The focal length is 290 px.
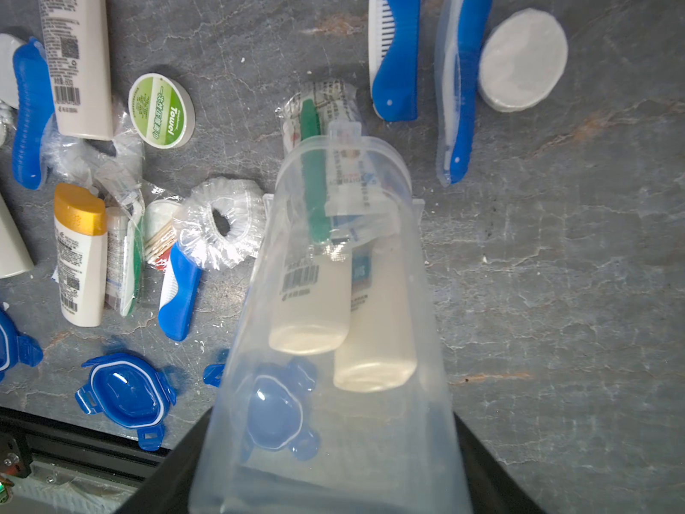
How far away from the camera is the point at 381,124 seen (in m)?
0.196

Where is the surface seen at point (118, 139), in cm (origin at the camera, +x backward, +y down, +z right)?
(-20.9, -8.3, -17.1)

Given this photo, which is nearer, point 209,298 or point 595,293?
point 595,293

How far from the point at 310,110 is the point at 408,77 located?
0.064 metres

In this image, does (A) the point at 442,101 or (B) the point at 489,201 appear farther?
(B) the point at 489,201

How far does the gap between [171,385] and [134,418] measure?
6.6cm

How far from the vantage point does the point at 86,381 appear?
29.6 centimetres

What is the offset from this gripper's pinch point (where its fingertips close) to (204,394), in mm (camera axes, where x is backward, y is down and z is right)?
(-185, 78, -134)

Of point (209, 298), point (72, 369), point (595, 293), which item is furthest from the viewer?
point (72, 369)

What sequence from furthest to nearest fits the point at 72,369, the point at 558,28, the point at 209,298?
the point at 72,369
the point at 209,298
the point at 558,28

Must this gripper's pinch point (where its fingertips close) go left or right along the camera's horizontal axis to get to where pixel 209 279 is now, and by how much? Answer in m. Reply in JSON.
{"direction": "left", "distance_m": 0.111}

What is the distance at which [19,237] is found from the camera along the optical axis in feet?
0.791

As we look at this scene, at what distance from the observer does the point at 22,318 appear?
280mm

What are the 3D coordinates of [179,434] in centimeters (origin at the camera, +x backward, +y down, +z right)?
(-30.1, 17.9, -17.8)

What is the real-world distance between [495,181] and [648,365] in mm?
172

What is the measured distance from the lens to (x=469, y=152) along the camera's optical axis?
18.5 centimetres

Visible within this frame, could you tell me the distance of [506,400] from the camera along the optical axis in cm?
24.4

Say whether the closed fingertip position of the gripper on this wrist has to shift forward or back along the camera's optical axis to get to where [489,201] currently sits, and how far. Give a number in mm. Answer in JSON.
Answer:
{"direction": "forward", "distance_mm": 107}

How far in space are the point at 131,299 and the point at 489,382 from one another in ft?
1.012

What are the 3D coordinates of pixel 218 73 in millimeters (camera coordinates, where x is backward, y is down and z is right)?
(-195, -119, -87)

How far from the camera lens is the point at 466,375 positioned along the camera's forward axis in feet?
0.794

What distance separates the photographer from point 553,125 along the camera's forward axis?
18.6cm

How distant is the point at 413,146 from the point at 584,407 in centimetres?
23.3

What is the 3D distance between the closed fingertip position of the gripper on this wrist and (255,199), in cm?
15.4

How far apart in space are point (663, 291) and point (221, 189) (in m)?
0.313

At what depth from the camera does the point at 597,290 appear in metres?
0.211

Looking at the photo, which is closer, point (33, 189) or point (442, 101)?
point (442, 101)
